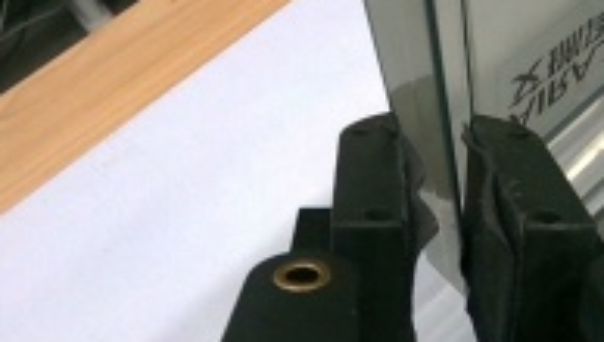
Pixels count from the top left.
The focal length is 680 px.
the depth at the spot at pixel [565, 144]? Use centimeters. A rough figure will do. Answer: ~13 cm.
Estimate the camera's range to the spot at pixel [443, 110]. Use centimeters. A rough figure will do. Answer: ~11 cm.
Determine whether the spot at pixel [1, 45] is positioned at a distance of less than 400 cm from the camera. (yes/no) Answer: Yes.
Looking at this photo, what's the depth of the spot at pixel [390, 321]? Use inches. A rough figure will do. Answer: ~3 in.
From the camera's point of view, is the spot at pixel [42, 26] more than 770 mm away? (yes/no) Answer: Yes.
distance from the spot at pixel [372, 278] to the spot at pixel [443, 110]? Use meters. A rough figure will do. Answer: ~0.04 m.
